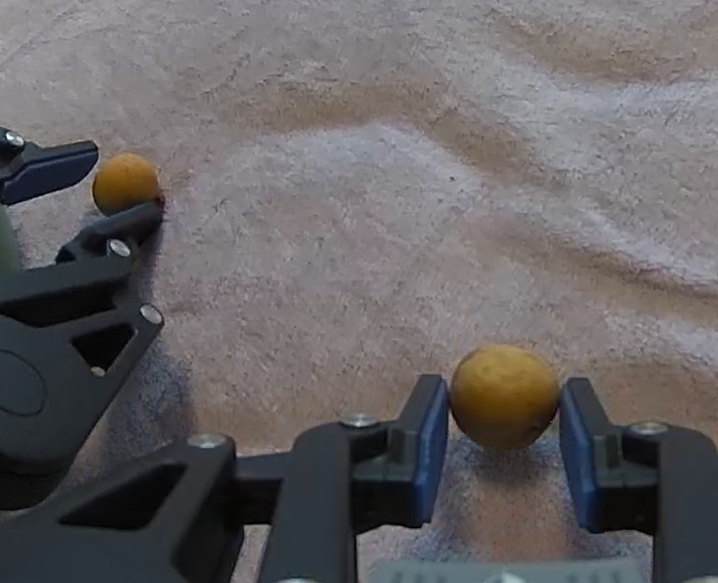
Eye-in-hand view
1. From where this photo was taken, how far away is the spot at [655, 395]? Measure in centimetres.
16.3
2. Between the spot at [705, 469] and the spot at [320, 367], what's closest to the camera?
spot at [705, 469]
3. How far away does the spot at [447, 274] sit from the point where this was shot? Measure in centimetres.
19.9
